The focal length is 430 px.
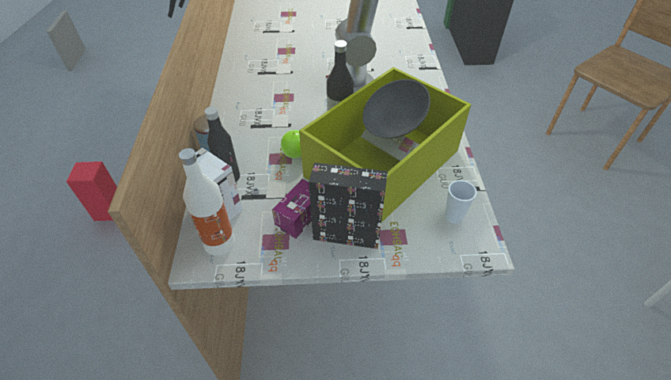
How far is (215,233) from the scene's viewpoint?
96.0 cm

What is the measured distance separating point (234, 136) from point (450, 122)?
0.64 metres

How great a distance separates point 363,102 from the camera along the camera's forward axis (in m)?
1.21

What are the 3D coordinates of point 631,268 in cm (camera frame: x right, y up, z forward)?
(139.9, -37.3, 202.3)

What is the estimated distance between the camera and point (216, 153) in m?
1.08

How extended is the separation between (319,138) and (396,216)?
0.944 feet

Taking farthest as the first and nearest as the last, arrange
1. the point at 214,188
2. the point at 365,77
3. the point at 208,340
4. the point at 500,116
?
1. the point at 500,116
2. the point at 365,77
3. the point at 208,340
4. the point at 214,188

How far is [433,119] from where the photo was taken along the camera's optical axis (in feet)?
4.07

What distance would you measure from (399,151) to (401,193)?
11.9 cm

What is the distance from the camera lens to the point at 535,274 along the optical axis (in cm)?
200.6

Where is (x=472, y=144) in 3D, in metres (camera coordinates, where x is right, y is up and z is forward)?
(0.833, 0.276, 2.592)

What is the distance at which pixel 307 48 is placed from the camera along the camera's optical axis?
1626mm

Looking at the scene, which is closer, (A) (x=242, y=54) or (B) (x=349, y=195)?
(B) (x=349, y=195)

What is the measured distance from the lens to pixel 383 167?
3.962 ft

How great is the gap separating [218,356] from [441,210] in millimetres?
867

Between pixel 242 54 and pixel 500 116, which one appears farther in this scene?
pixel 500 116

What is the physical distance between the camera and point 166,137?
999 millimetres

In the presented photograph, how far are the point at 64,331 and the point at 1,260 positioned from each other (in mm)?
579

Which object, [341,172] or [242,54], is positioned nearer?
[341,172]

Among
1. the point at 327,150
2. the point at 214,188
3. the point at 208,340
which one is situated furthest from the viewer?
the point at 208,340

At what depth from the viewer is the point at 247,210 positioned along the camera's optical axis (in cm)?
111.1

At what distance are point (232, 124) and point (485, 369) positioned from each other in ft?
4.49

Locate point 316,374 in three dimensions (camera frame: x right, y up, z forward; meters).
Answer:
(-0.078, -0.738, 1.714)
